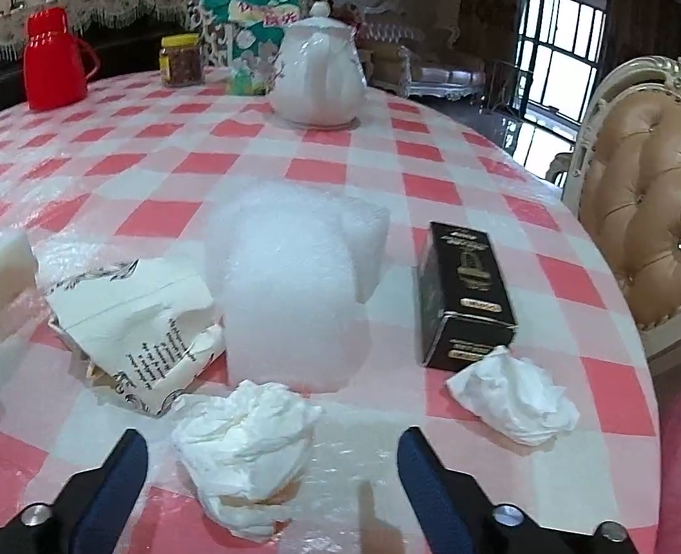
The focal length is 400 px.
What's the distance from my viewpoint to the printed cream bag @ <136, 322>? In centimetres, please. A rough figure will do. Close to 14 cm.
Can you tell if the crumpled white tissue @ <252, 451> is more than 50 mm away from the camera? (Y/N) Y.
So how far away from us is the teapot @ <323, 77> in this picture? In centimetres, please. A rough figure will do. About 43 cm from the camera.
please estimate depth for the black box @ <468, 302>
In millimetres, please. That's 184 mm.
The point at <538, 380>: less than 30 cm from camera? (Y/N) Y.
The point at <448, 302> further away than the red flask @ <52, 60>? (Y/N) N.
